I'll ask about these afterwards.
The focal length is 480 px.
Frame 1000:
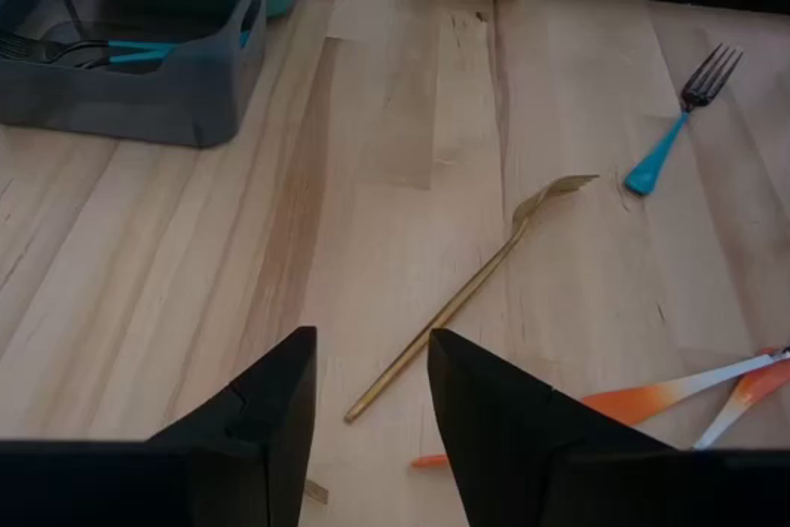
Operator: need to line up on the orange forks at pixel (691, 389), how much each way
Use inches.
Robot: 6.7 right and 3.3 down
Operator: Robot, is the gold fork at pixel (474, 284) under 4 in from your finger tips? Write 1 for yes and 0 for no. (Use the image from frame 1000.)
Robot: 0
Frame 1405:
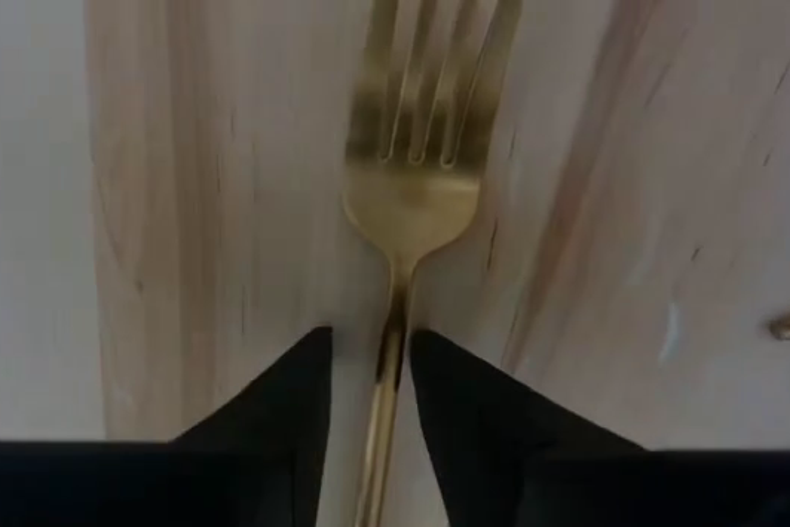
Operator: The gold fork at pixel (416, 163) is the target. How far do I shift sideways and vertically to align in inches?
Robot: 0.2 right and 1.7 up
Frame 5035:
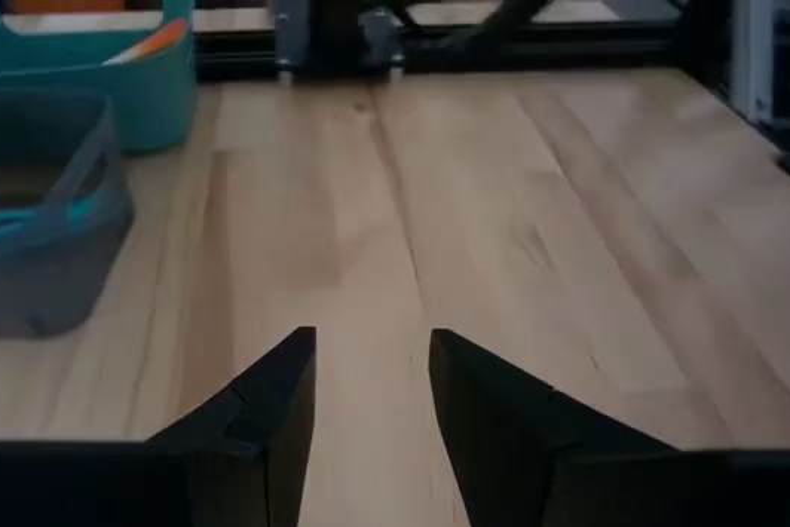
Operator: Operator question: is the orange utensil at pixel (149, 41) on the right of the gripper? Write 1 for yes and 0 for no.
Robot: 0
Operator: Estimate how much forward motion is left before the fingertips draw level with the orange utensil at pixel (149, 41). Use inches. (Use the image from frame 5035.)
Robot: 13.8
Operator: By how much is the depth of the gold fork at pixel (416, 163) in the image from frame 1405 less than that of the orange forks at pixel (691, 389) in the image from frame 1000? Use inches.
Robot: 5.9
